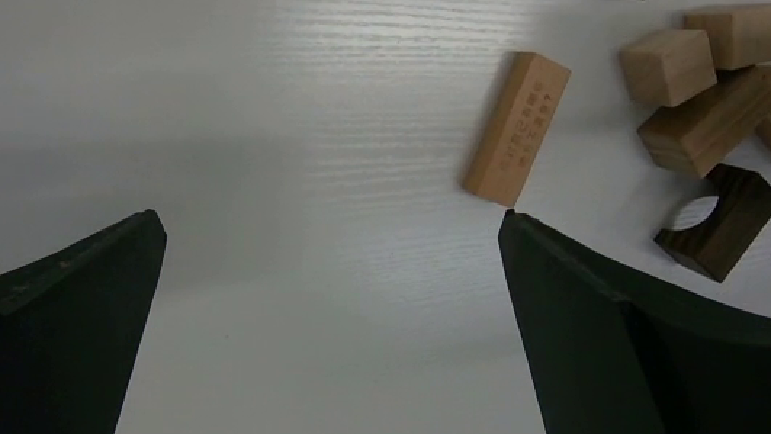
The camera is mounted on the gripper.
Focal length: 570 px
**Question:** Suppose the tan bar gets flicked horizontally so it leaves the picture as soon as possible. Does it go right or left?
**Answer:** right

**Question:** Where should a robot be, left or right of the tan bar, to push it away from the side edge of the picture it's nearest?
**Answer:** right

